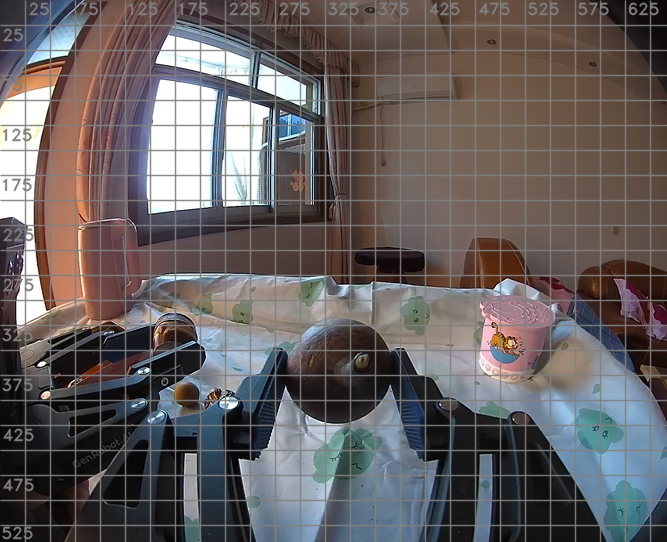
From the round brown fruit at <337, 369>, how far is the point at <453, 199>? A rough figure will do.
~2.4 m
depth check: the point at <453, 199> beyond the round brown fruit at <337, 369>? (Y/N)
Y
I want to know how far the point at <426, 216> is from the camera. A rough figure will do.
~2.2 m
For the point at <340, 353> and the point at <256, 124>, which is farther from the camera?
The point at <256, 124>
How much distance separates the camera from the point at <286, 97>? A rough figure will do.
~1.8 m
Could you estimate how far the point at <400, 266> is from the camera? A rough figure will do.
~2.0 m
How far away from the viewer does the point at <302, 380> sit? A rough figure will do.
~0.1 m
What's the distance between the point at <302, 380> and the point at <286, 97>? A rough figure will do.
~2.5 m
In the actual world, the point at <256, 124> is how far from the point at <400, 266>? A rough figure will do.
~1.6 m
